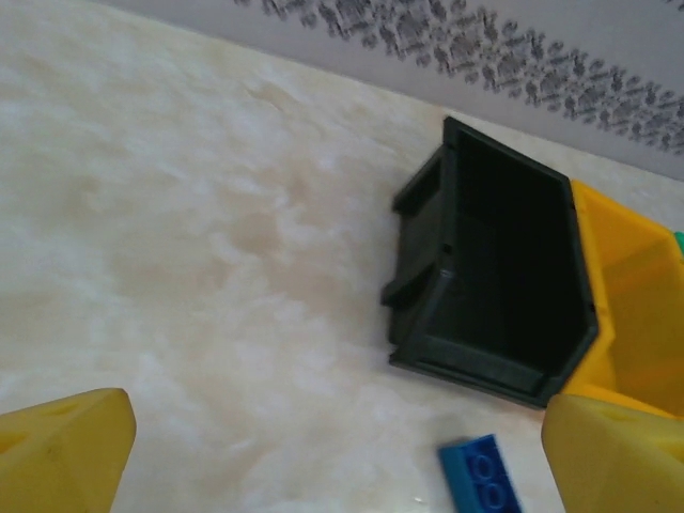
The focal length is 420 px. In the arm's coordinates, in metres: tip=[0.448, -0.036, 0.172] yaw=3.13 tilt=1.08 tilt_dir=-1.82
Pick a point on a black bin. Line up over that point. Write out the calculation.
Black bin: pixel (487, 296)
Going straight down, the gripper lands at: (212, 479)
Gap right in the picture: about 0.200 m
Gap up in the picture: about 0.144 m
Picture right, in the arm's axes = (cos(yaw), sin(yaw)) = (cos(3.13), sin(3.13)) = (-1.000, 0.012)
Picture up, in the arm's axes = (-sin(yaw), cos(yaw)) = (-0.012, -1.000)
Move = gap right * picture right + gap up * picture up = 0.200 * (-1.000, 0.012) + 0.144 * (-0.012, -1.000) = (-0.202, -0.142) m
Target = tip + move = (0.448, -0.036) + (-0.202, -0.142) = (0.246, -0.178) m
Length of the move = sqrt((-0.202)^2 + (-0.142)^2) = 0.247 m
Lined up before the move (within 0.02 m)? 0.247 >= 0.02, so no
